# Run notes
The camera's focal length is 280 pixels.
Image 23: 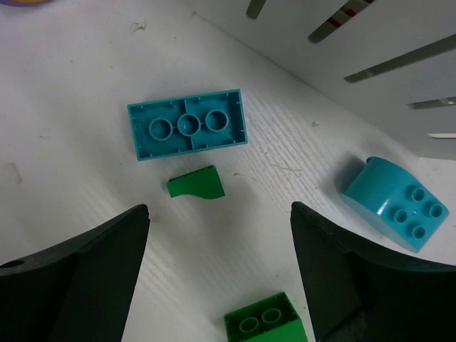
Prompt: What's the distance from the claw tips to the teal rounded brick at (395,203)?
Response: 10.4 centimeters

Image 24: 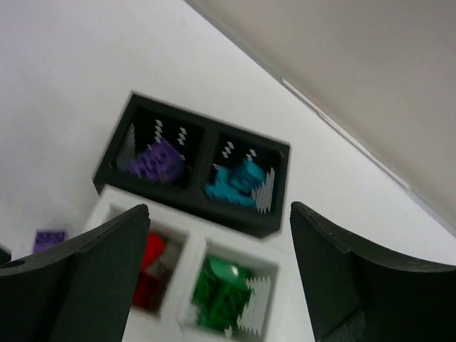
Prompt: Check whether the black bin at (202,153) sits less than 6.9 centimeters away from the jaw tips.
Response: no

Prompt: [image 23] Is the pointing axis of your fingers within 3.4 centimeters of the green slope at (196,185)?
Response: yes

